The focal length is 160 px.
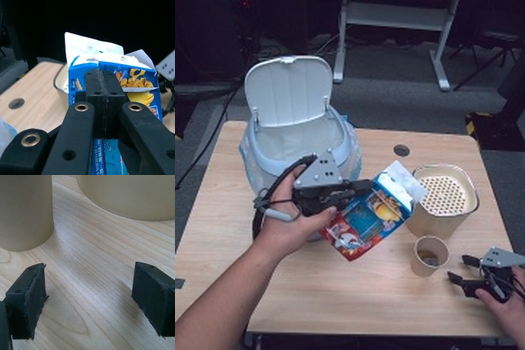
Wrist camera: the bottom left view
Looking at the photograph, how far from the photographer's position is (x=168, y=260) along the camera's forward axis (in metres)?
0.126

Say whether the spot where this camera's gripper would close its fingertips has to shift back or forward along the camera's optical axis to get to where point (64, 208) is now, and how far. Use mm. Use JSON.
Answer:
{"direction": "forward", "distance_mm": 37}

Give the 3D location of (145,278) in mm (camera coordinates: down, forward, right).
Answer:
(8, 81, 28)

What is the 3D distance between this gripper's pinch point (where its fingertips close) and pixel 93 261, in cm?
1.2

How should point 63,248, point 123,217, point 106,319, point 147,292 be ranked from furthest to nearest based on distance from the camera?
point 123,217 → point 63,248 → point 106,319 → point 147,292

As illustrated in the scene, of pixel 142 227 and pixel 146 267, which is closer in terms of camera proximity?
pixel 146 267

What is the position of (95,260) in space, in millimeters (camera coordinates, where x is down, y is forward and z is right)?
(-1, 122, 6)

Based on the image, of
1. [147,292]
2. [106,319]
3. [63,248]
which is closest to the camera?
[147,292]

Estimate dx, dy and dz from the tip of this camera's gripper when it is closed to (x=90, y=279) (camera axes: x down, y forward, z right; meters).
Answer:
(0.005, 0.001, 0.001)

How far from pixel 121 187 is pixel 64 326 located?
0.111 metres

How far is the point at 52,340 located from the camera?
92mm

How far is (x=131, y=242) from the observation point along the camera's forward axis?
0.133 meters

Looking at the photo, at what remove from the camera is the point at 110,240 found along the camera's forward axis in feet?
0.436

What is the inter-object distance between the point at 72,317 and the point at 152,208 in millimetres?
108

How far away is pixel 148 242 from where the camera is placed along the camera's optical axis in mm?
134

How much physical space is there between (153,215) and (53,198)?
0.313ft

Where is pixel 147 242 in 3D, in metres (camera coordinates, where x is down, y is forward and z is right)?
(-0.017, 0.134, 0.049)

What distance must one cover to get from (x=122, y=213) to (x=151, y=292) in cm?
9.1

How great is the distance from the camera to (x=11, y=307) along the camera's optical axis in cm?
5.9

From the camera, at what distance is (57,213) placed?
0.479 feet

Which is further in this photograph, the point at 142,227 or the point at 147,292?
the point at 142,227

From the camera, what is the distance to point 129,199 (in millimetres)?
133

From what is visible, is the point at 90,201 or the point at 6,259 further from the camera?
the point at 90,201

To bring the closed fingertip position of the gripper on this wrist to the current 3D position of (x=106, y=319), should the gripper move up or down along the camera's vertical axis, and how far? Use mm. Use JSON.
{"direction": "down", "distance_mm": 29}

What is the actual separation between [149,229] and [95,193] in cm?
5.9

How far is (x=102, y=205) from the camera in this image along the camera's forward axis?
0.151 m
